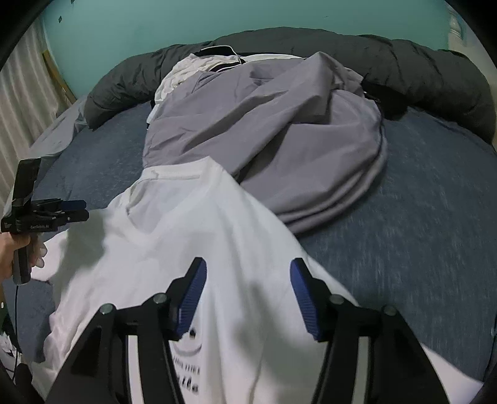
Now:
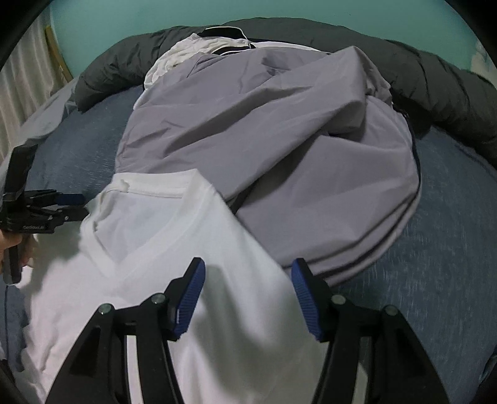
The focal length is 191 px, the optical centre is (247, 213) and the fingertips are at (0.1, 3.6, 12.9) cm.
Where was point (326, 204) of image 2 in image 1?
[302, 170]
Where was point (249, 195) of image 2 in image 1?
[248, 172]
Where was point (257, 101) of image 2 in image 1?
[247, 107]
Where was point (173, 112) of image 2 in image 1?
[185, 121]
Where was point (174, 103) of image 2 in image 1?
[184, 114]
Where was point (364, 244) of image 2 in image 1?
[335, 195]
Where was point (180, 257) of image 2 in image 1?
[199, 218]
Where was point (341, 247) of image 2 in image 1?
[315, 196]
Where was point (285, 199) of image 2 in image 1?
[273, 171]
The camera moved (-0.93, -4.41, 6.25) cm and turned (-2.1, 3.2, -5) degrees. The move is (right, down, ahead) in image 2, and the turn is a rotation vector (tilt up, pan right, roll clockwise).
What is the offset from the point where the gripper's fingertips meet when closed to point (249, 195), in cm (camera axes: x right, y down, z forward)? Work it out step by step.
Match in image 1: (248, 172)
Lens distortion: small
With the camera's turn undone = (248, 172) rotated by (2.1, -3.2, 5) degrees = (241, 164)
Disparity in y = 164 - 195 = -31 px
Pixels from centre = 164 - 213 = -49 px
Depth = (focal length * move down - pixels from centre * move ahead) / disparity = (191 * (-4.41) - (-49) * 6.25) / (-31) = (-842.31 - (-306.25)) / (-31) = -536.06 / (-31) = 17.3 cm
Right of the camera = (x - centre x) * depth / focal length = (249 - 247) * 17.3 / 191 = 0.2 cm
Down from the camera = (y - centre y) * depth / focal length = (195 - 213) * 17.3 / 191 = -1.6 cm
Offset = (right, down, depth) - fingertips = (0.2, -1.6, 17.3) - (0.1, 3.6, 12.9) = (0.1, -5.2, 4.4) cm
Is that point where the fingertips would close? no
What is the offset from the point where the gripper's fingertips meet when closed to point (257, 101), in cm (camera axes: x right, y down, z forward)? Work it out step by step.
Match in image 1: (247, 107)
Lens distortion: too large to triangulate
Depth ~ 17.8 cm
Right of the camera ~ 1.0 cm
Down from the camera ~ -11.9 cm
Offset = (right, down, depth) - fingertips = (1.0, -11.9, 17.8) - (0.1, 3.6, 12.9) = (0.9, -15.5, 4.9) cm
Is that point where the fingertips would close? no
